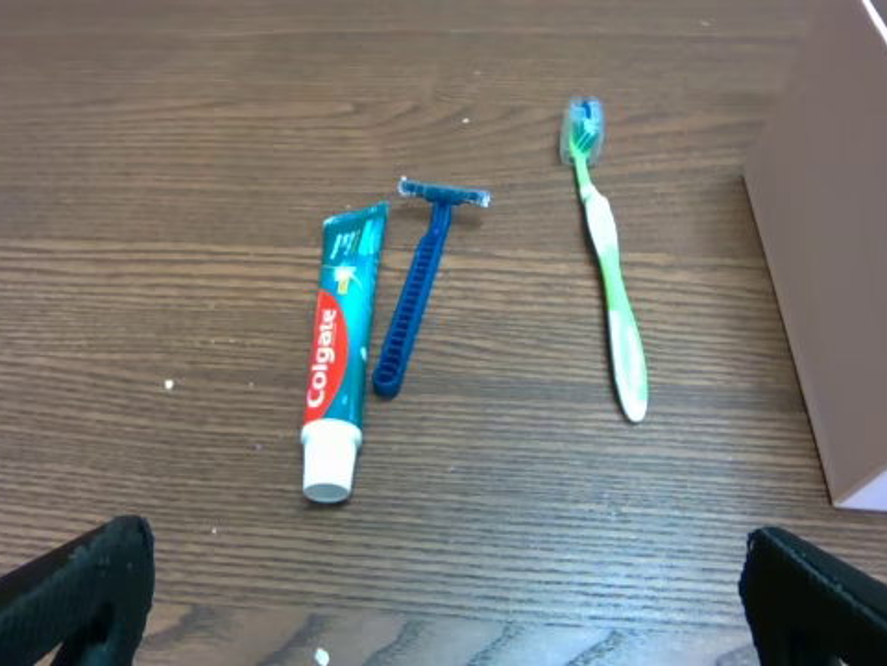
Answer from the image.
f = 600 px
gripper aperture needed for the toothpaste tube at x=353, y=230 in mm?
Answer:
Roughly 20 millimetres.
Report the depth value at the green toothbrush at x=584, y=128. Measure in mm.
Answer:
Roughly 306 millimetres.
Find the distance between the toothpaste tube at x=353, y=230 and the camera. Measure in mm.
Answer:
Roughly 268 millimetres.
